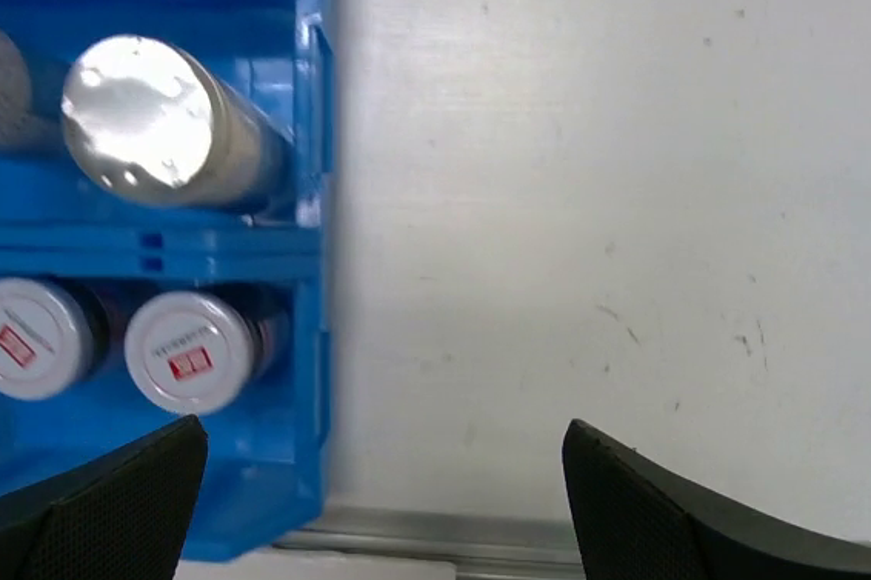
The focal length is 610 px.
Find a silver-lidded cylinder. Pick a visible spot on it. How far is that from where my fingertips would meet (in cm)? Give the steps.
Where the fingertips would meet: pixel (382, 433), depth ≈ 14.9 cm
Silver-lidded cylinder: pixel (156, 130), depth ≈ 21.9 cm
Forward = object depth - fingertip depth = 21.9 - 14.9 = 7.0 cm
Right of the fingertips ≈ -8.6 cm
Down from the fingertips ≈ -10.3 cm
Distance = √(forward² + right² + down²) = √(7.0² + (-8.6)² + (-10.3)²) = 15.1 cm
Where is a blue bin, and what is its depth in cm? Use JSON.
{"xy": [5, 453], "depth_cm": 39.5}
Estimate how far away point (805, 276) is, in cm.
36.0
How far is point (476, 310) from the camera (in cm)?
37.8
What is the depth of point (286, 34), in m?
0.35
